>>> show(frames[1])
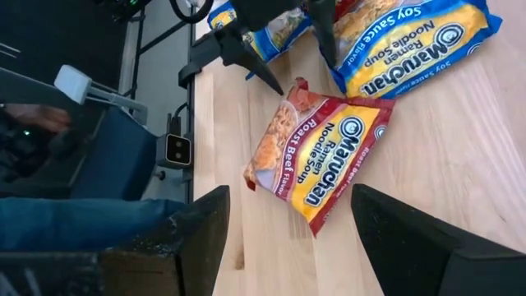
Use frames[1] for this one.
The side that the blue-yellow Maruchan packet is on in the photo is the right.
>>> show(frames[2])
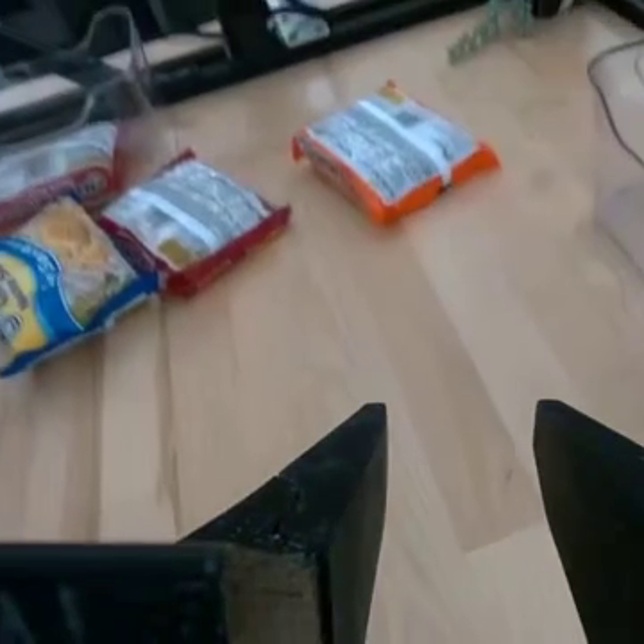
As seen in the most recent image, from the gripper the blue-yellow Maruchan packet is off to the left.
